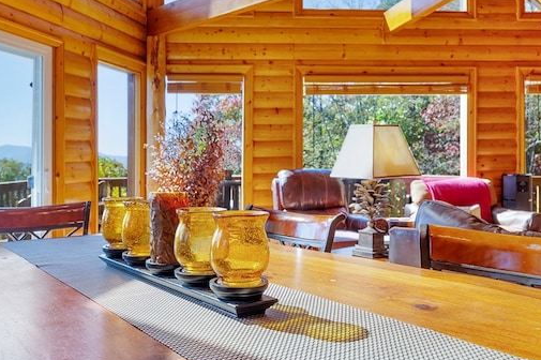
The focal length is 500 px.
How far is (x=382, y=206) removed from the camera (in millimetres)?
3170

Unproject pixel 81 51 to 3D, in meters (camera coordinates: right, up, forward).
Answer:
(-1.64, 1.11, 4.31)

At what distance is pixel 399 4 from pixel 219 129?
2.44m

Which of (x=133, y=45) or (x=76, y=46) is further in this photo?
(x=133, y=45)

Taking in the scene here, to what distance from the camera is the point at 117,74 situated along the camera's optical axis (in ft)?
16.6

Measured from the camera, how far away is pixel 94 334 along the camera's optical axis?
801 millimetres

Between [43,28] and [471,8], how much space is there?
4814mm

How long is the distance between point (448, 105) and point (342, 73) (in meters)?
1.50

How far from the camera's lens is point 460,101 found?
6.26 meters

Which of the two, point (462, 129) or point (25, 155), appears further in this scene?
point (462, 129)

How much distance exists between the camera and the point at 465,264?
1315mm

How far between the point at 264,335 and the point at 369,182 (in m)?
2.30

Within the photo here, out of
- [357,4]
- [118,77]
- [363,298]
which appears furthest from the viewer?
[357,4]

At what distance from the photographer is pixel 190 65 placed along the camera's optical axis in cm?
568

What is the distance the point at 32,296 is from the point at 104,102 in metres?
4.05

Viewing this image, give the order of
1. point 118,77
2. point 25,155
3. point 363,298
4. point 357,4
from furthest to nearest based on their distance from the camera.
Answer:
point 357,4 > point 118,77 > point 25,155 > point 363,298

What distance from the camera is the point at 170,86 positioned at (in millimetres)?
5616

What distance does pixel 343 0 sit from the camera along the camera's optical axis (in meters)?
5.97

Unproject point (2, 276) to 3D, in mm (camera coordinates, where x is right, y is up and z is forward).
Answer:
(-648, -235, 1200)

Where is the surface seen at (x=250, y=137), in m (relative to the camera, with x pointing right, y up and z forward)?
(-0.23, 0.48, 5.75)

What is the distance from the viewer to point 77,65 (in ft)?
13.9

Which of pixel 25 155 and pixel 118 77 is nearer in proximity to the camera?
pixel 25 155

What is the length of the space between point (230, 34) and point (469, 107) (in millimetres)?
2963
